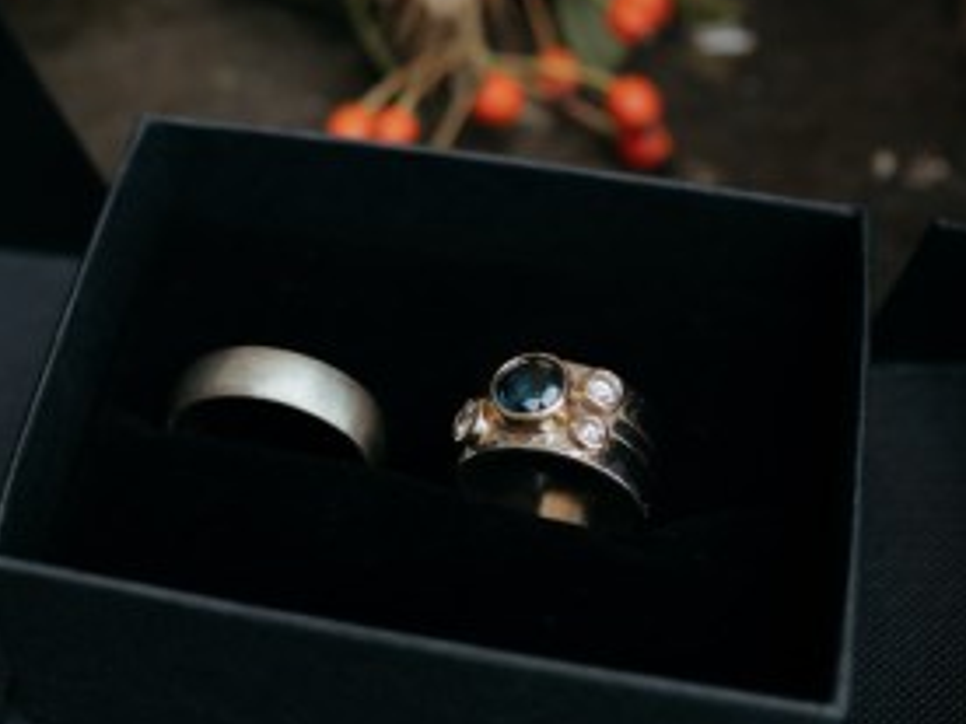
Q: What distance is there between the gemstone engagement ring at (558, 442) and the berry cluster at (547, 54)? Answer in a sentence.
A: The Euclidean distance from the gemstone engagement ring at (558, 442) to the berry cluster at (547, 54) measures 8.8 cm.
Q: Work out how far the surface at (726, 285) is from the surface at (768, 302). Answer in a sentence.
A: The segment joining the surface at (726, 285) and the surface at (768, 302) has a length of 0.6 cm.
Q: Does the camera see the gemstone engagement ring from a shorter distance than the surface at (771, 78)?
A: Yep.
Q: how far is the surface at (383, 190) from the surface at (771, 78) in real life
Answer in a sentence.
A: Measured in 3D, the distance from the surface at (771, 78) to the surface at (383, 190) is 8.6 cm.
